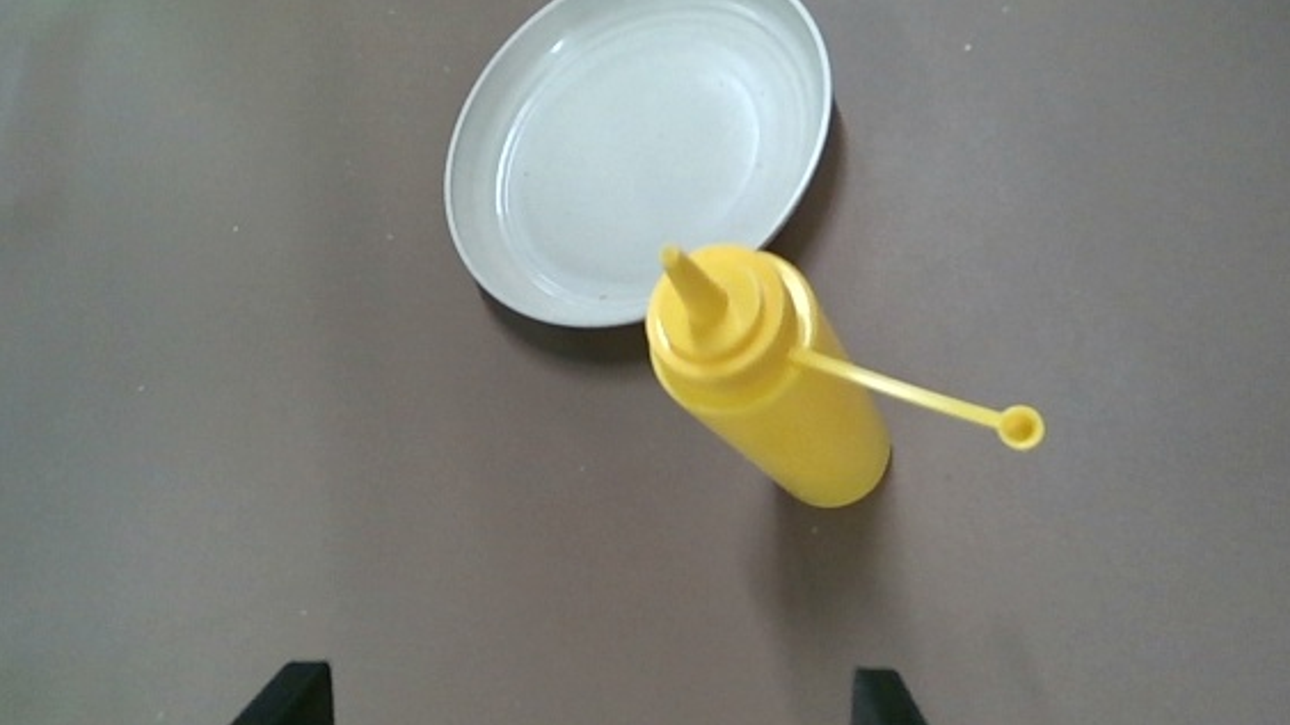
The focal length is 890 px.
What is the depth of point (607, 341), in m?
0.413
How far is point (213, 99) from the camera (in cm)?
59.1
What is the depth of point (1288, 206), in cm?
32.1
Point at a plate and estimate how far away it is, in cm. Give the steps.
Location: (650, 110)
Edges: (456, 244), (816, 26)
Apparent size = sqrt((816 - 456)^2 + (244 - 26)^2) = 421 px
Real size: about 19.9 cm
Depth = focal length * real size / apparent size = 890 * 19.9 / 421 = 42.1 cm
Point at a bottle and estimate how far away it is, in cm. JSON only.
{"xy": [733, 309], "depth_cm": 22.0}
